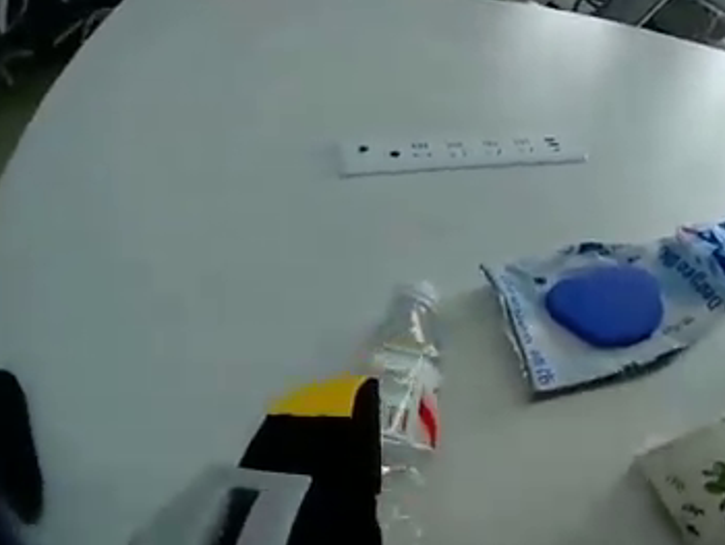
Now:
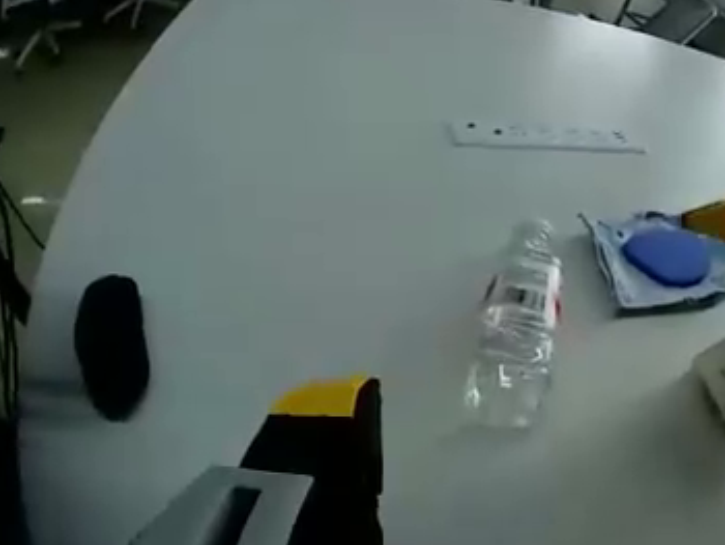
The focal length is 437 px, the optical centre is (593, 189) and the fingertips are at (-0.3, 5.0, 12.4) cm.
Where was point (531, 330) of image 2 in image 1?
[395, 451]
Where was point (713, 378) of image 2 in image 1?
[663, 485]
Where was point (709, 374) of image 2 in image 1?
[658, 479]
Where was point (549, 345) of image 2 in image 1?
[422, 470]
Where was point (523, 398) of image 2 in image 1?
[410, 525]
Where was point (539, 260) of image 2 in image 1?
[405, 354]
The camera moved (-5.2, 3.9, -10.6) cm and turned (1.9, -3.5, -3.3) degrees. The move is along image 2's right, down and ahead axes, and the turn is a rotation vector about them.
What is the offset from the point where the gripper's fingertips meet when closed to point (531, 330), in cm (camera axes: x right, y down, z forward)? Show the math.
In image 1: (395, 451)
Lens distortion: too large to triangulate
Depth by eye ≈ 27.1 cm
Right of the camera ≈ -4.0 cm
Down from the camera ≈ 9.1 cm
Offset = (right, down, depth) − fingertips = (-4.0, 9.1, 27.1) − (-0.3, 5.0, 12.4) = (-3.7, 4.1, 14.7) cm
Would the fingertips close on that exact spot? no
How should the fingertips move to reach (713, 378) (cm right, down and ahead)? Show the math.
In image 1: (663, 485)
Lens distortion: too large to triangulate
Depth by eye ≈ 32.4 cm
Right of the camera ≈ 9.8 cm
Down from the camera ≈ 15.4 cm
Offset = (right, down, depth) − fingertips = (9.8, 15.4, 32.4) − (-0.3, 5.0, 12.4) = (10.1, 10.4, 20.0) cm
Would the fingertips close on that exact spot? no
